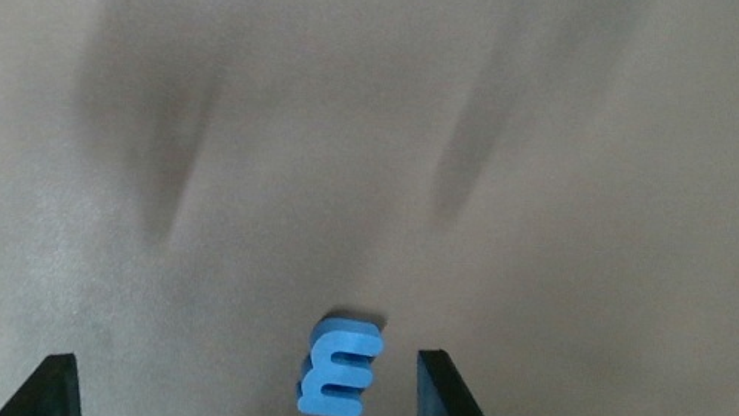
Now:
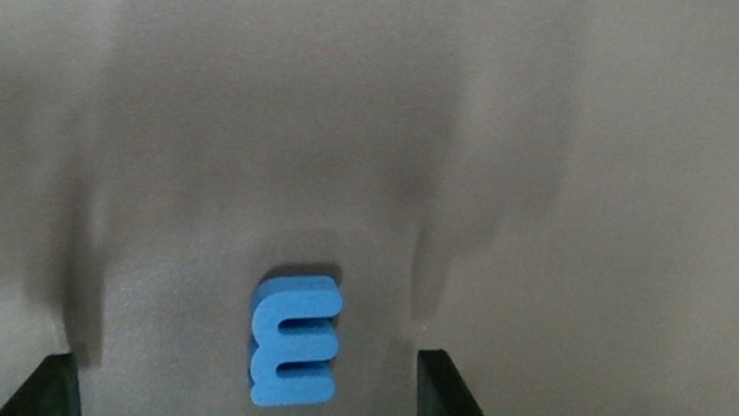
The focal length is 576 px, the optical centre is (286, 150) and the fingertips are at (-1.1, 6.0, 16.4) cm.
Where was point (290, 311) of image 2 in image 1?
[342, 346]
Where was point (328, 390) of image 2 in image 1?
[358, 409]
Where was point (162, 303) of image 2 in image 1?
[230, 320]
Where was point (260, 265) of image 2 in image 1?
[322, 301]
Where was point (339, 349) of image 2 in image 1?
[370, 381]
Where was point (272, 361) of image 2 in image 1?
[319, 381]
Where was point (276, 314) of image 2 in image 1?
[331, 346]
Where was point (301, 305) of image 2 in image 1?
[351, 343]
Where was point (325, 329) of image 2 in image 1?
[365, 364]
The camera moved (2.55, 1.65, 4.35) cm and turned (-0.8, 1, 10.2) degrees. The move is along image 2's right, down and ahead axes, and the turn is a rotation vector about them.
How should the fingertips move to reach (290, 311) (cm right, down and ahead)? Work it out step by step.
In image 1: (342, 346)
Lens distortion: small
Without the rotation = (342, 346) rotated by (0.8, -1, -10.2) degrees = (365, 325)
Shift in x = 365 - 290 = 75 px
Pixels from centre = 365 - 286 = 79 px
Depth = (focal length * move right - pixels from centre * move ahead) / shift = (576 * 2.55 - 79 * 4.35) / 75 = (1468.8 - 343.65) / 75 = 1125.15 / 75 = 15.0 cm
Right of the camera = (x - centre x) * depth / focal length = (290 - 286) * 15.0 / 576 = 0.1 cm
Down from the camera = (y - centre y) * depth / focal length = (311 - 150) * 15.0 / 576 = 4.2 cm
Offset = (right, down, depth) - fingertips = (0.1, 4.2, 15.0) - (-1.1, 6.0, 16.4) = (1.2, -1.8, -1.4) cm
Would closing now pinch that exact spot? no
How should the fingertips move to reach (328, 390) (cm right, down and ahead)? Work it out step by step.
In image 1: (358, 409)
Lens distortion: small
Without the rotation = (358, 409) rotated by (0.8, -1, -10.2) degrees = (391, 383)
Shift in x = 391 - 328 = 63 px
Pixels from centre = 391 - 286 = 105 px
Depth = (focal length * move right - pixels from centre * move ahead) / shift = (576 * 2.55 - 105 * 4.35) / 63 = (1468.8 - 456.75) / 63 = 1012.05 / 63 = 16.1 cm
Right of the camera = (x - centre x) * depth / focal length = (328 - 286) * 16.1 / 576 = 1.2 cm
Down from the camera = (y - centre y) * depth / focal length = (390 - 150) * 16.1 / 576 = 6.7 cm
Offset = (right, down, depth) - fingertips = (1.2, 6.7, 16.1) - (-1.1, 6.0, 16.4) = (2.3, 0.7, -0.3) cm
Would closing now pinch that exact spot? maybe
